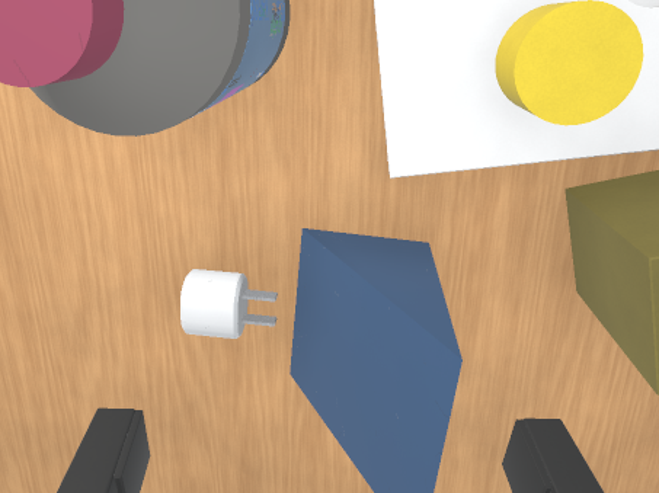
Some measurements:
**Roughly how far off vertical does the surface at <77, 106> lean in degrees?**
36

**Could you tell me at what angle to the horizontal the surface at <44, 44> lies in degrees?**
0

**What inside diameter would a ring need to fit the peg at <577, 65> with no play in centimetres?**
4

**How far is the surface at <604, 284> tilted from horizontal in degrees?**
90

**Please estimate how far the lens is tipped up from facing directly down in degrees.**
23

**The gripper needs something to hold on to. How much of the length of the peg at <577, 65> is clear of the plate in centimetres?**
3

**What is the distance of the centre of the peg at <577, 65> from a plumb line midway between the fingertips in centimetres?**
11

